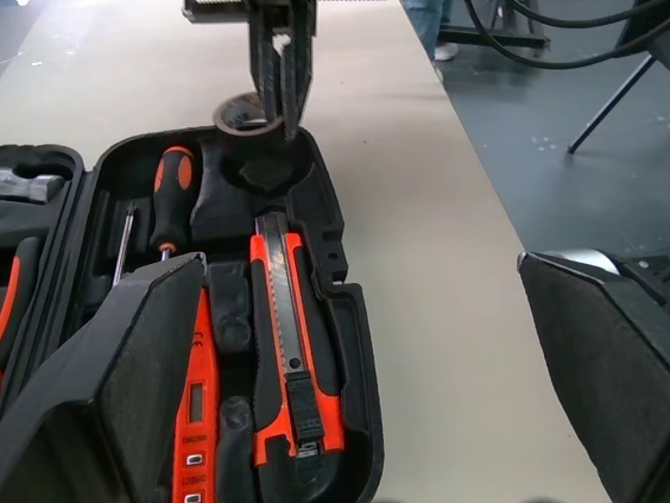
In camera coordinates, the point at (x=51, y=98) has a depth of 38.9 centimeters.
The point at (x=254, y=221) lies at a distance from the point at (x=463, y=209) of about 13.3 centimeters.
Seen from the camera, of the point at (x=250, y=269) and the point at (x=4, y=56) the further one is the point at (x=4, y=56).
From the lens, the point at (x=463, y=209) is about 30.2 centimeters away.
In camera coordinates, the point at (x=254, y=221) has a depth of 26.8 centimeters.
The distance between the camera and the point at (x=587, y=441) comes out to 7.9 centimeters.
